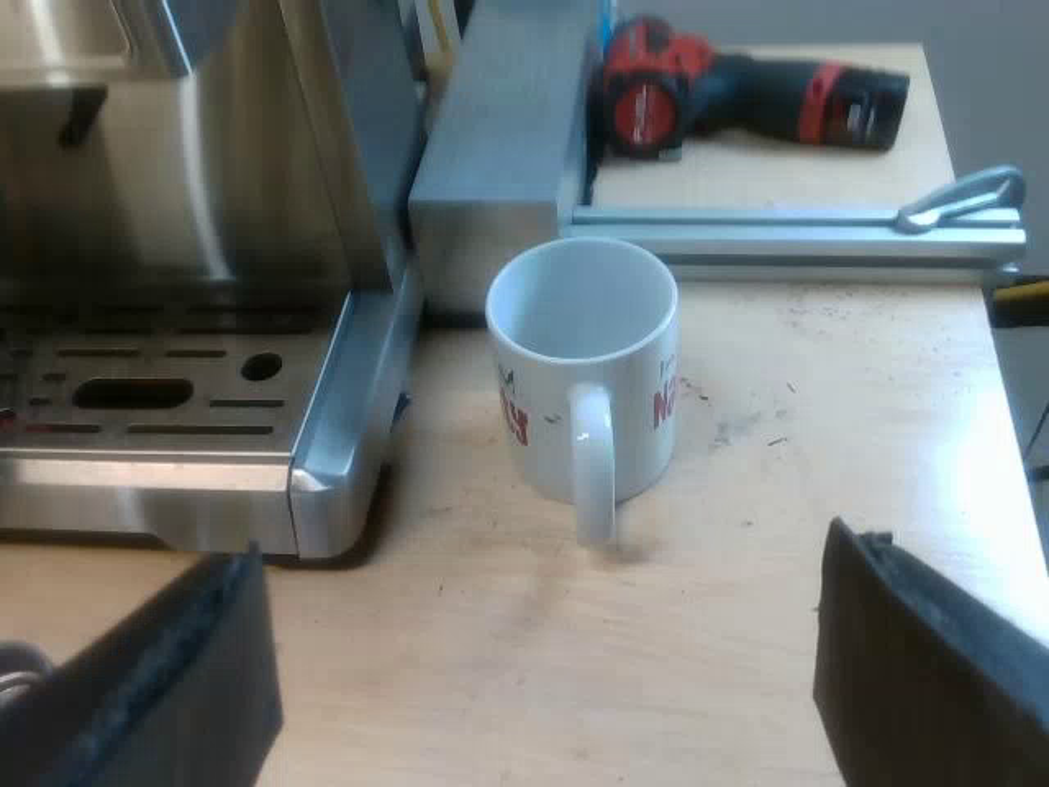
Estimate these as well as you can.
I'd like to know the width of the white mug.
75 mm.
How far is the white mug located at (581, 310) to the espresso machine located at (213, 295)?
187 mm.
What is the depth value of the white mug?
470 mm.
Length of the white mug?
136 mm.
